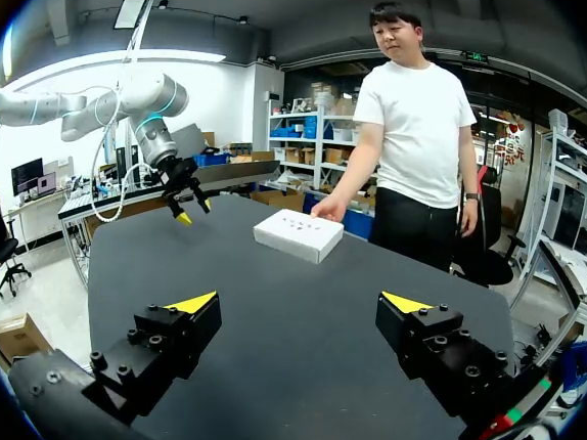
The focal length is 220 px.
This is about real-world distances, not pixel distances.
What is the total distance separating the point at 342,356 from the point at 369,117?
0.683 meters

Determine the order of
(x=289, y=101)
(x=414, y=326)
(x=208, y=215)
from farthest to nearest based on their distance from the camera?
1. (x=289, y=101)
2. (x=208, y=215)
3. (x=414, y=326)

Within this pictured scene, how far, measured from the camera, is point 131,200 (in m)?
1.172

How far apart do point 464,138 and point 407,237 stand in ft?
1.453

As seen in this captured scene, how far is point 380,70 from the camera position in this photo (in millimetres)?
582

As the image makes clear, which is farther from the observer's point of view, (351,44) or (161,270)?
(351,44)

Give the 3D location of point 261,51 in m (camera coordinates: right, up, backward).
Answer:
(-0.606, 3.008, -2.968)

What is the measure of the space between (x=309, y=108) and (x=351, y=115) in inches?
33.90

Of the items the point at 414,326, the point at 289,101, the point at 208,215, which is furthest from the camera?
the point at 289,101

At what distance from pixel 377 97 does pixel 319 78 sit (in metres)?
4.001

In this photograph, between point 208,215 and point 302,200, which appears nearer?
point 208,215

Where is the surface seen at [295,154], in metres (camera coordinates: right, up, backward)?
(0.020, 1.078, -3.416)

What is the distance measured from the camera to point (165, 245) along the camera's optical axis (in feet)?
1.709

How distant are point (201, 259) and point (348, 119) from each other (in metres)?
2.706

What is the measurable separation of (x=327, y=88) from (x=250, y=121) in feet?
4.817

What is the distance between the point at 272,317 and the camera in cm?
32.3

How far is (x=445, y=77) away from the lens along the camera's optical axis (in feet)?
1.531

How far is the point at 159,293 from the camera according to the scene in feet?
1.124

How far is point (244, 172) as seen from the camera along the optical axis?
234.9cm

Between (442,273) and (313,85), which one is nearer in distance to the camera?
(442,273)

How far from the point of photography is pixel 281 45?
2.808 metres

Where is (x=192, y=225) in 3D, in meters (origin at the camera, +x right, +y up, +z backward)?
(-0.332, -0.018, -0.657)

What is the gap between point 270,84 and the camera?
11.480ft
